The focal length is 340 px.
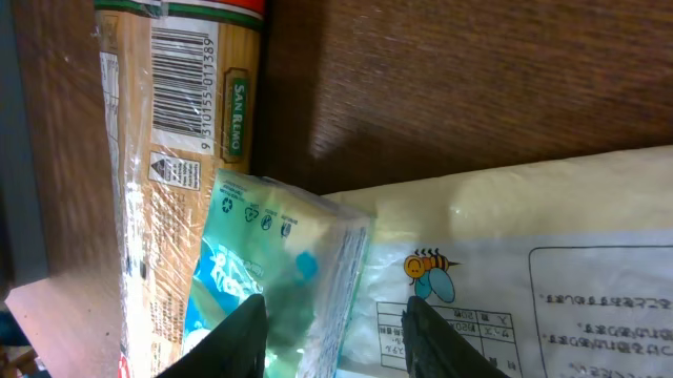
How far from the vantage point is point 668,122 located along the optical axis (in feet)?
0.25

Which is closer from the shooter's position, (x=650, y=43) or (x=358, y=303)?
(x=650, y=43)

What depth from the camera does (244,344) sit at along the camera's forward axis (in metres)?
0.07

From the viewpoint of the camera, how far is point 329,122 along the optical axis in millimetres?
126

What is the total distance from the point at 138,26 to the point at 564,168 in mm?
143

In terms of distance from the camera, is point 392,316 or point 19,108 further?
point 19,108

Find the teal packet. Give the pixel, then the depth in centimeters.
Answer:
(264, 284), 9.2 centimeters

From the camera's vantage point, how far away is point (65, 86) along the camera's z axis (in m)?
0.25

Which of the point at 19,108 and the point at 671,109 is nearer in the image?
the point at 671,109

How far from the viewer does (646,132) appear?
78 mm

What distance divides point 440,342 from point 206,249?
0.07m

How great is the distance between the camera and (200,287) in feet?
0.35

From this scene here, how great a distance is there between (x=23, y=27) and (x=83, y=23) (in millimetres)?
108

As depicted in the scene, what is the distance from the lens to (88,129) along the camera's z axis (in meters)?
0.24

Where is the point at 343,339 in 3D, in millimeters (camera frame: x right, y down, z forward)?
(3, 50, 112)

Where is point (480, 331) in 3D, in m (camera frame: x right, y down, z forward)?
(0.040, 0.039, 0.092)

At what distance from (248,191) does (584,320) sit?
0.292 ft

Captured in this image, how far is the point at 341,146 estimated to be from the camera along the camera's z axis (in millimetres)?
125
